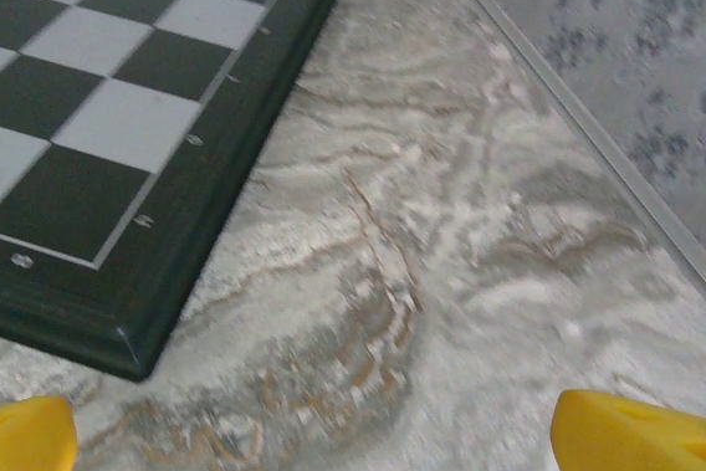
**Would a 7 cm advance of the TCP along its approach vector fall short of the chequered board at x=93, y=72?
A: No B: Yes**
B

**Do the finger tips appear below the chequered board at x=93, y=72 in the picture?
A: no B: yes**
B

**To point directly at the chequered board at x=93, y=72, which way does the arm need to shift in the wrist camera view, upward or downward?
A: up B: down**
A

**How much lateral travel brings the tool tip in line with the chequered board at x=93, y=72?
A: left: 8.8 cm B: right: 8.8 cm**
A

